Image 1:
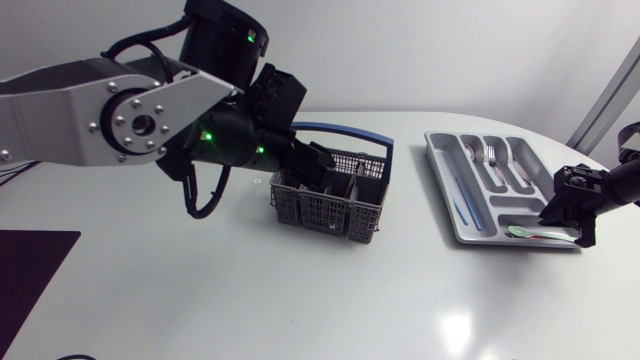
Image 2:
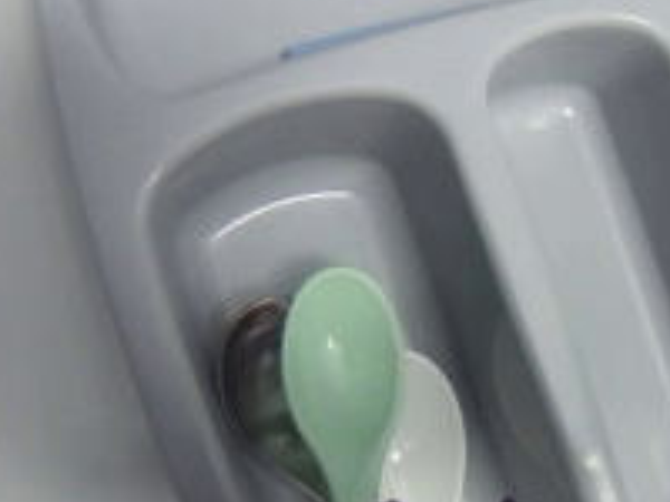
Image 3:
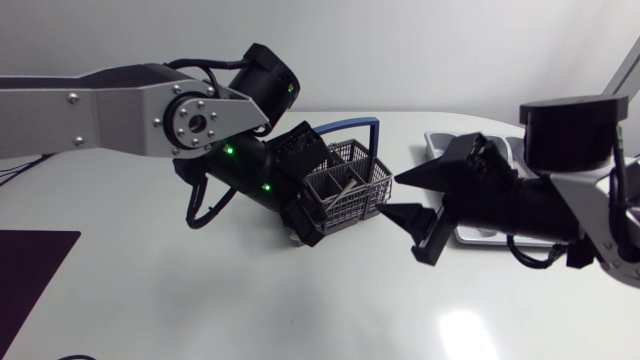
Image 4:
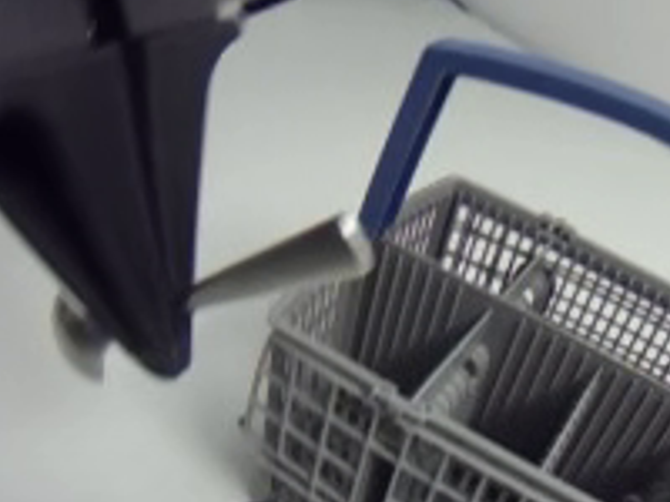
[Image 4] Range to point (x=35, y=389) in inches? ~14.7 inches
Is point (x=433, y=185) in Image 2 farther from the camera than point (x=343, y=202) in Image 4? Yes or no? No
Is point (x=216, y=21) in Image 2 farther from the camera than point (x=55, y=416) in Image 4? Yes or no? No
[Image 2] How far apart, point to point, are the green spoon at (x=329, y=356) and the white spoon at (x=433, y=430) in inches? ~1.1 inches
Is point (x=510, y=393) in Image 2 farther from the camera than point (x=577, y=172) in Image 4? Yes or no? No
